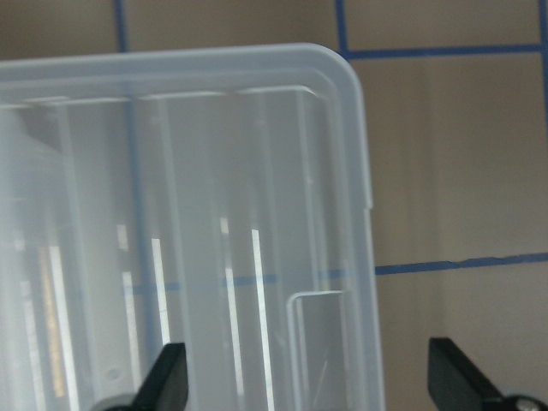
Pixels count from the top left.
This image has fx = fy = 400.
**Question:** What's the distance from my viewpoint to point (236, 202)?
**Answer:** 43.2 centimeters.

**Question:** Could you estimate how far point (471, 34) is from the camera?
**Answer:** 44.1 centimeters.

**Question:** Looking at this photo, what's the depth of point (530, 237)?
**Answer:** 45.8 centimeters.

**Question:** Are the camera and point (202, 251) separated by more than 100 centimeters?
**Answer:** No.

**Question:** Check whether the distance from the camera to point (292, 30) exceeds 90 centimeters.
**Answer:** No.

